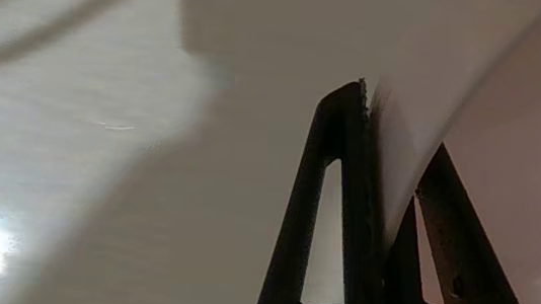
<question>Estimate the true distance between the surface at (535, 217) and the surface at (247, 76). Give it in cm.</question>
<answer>12.5</answer>
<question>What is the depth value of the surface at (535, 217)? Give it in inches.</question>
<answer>6.3</answer>
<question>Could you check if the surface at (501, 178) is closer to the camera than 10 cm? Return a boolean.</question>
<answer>false</answer>
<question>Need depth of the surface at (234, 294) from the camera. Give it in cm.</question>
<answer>26.4</answer>
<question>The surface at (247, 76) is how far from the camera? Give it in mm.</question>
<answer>252</answer>
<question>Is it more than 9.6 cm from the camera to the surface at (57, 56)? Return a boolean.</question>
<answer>true</answer>
